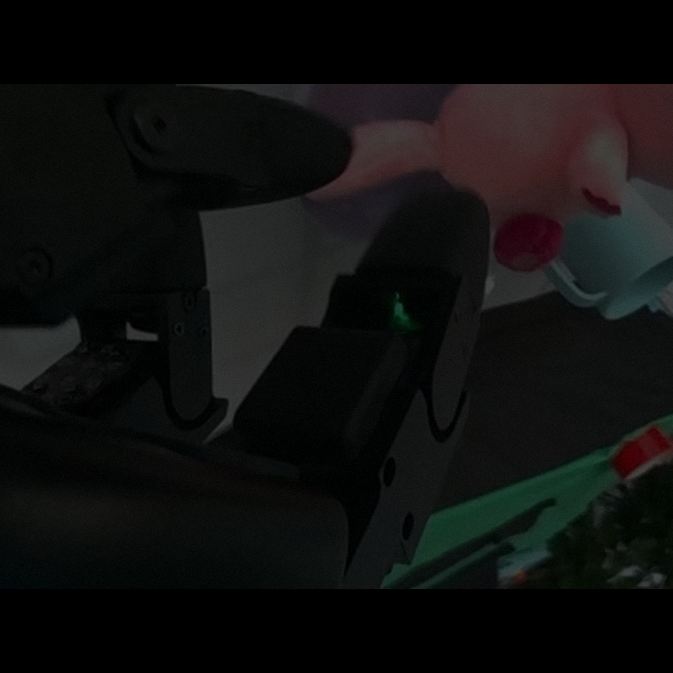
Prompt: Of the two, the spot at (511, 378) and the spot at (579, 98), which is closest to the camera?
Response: the spot at (579, 98)

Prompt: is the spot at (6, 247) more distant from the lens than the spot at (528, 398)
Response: no

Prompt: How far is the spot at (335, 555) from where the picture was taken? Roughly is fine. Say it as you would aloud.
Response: nine centimetres

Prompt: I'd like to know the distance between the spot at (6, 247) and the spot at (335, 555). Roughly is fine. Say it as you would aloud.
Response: five centimetres

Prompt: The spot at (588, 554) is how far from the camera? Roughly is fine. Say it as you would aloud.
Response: three hundred eighty-six centimetres

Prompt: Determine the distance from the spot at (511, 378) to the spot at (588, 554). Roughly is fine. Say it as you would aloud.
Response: three hundred twenty-one centimetres

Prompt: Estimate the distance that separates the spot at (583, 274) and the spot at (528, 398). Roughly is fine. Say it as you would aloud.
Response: fifty-four centimetres

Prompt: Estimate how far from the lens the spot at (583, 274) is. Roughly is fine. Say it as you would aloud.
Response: fifty-two centimetres

